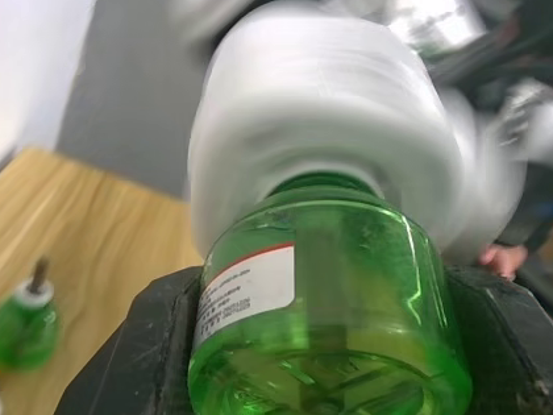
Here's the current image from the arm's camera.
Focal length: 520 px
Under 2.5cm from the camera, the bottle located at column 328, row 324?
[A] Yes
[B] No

[B]

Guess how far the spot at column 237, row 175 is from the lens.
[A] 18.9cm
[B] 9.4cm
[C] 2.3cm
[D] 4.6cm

[B]

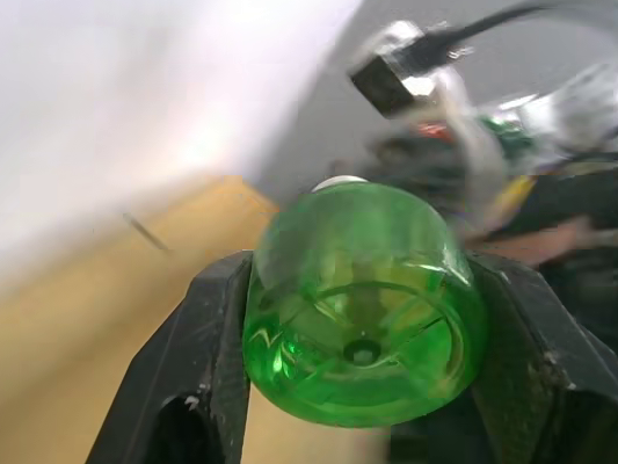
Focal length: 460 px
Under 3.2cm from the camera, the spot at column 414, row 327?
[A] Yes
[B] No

[B]

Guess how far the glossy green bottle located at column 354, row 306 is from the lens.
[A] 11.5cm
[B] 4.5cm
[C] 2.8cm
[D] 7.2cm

[D]

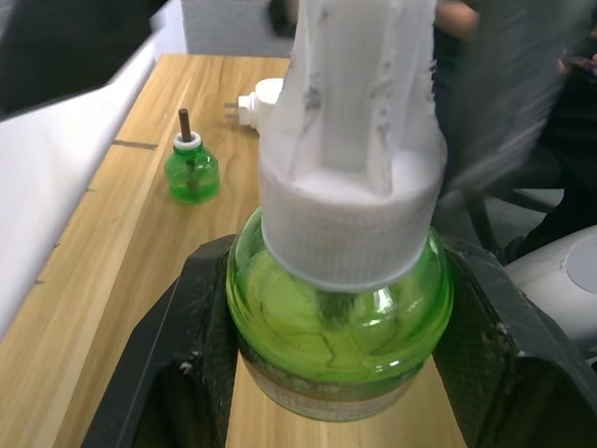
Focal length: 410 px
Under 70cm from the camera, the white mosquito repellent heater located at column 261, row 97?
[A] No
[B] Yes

[B]

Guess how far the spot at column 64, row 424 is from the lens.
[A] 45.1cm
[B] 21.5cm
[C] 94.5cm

[B]

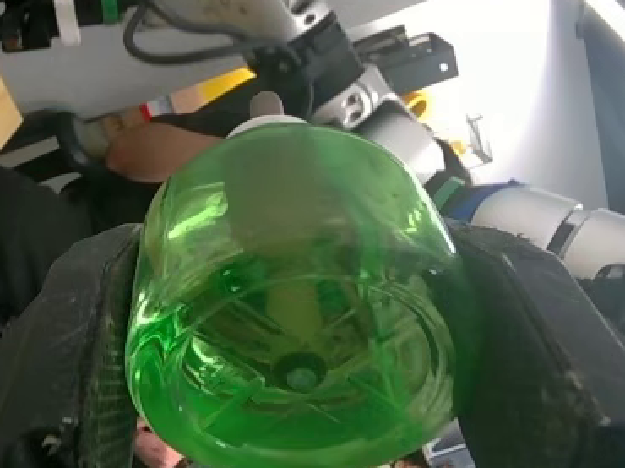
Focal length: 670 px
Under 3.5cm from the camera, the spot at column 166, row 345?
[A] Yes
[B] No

[B]

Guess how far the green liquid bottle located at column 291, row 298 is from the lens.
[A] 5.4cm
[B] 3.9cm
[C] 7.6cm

[C]

